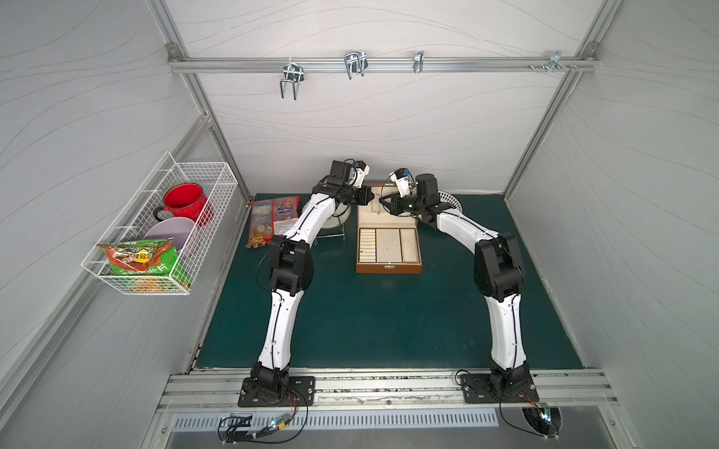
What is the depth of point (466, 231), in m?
0.665
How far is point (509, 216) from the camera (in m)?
1.171
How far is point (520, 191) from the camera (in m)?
1.205
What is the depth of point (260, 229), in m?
1.061
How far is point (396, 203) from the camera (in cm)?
87.8
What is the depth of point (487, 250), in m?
0.584
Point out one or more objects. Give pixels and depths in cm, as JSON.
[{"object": "brown jewelry box", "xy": [388, 243], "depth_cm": 99.9}, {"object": "chrome wire plate stand", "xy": [343, 235], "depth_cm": 106.8}, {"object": "red candy bag", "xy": [269, 218], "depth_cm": 109.5}, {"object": "white patterned rim bowl", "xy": [444, 197], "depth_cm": 120.1}, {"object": "speckled cream plate", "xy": [340, 213], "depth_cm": 90.4}]
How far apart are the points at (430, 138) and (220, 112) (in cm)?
76.7
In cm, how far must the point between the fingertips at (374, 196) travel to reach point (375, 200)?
1.6
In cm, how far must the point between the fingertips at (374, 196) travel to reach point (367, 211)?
7.1
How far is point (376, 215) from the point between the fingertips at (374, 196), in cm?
8.4
